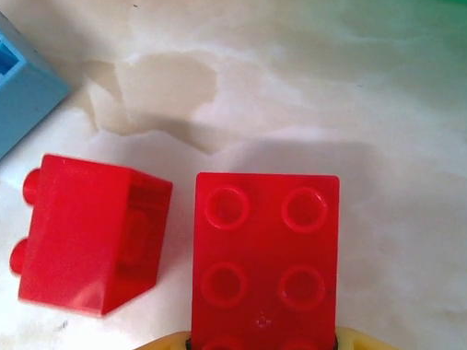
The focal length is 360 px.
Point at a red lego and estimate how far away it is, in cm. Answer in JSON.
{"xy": [87, 258], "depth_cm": 7.4}
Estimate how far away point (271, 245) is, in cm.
7.8
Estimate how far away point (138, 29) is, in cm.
10.6
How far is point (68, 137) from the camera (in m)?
0.107
